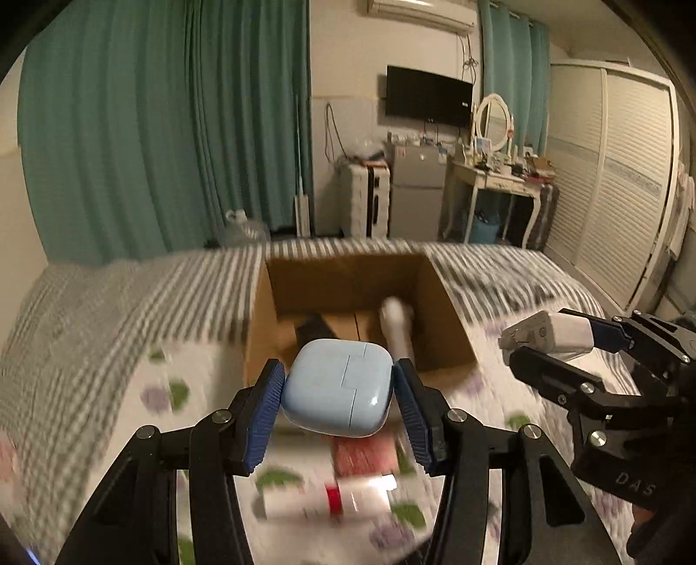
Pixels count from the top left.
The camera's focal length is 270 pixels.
- How far should the jaws open to grab the pale blue case? (in m) Leave out the unit.
= 0.046
- what depth is the pale blue case at
(in m) Leave out the unit.
= 0.105
